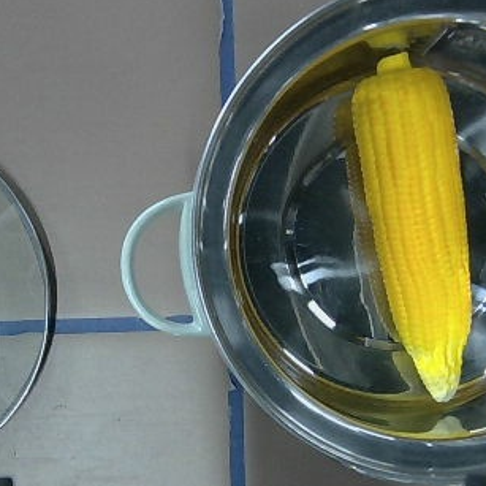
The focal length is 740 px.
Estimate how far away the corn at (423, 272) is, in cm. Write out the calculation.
Actual size: about 18.6 cm
Edges: (394, 55), (440, 400)
Apparent size = sqrt((440 - 394)^2 + (400 - 55)^2) = 348 px
Distance from the camera = focal length * actual size / apparent size = 740 * 18.6 / 348 = 39.6 cm
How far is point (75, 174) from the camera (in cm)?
48.0
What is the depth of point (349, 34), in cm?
34.1
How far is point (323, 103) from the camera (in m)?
0.42
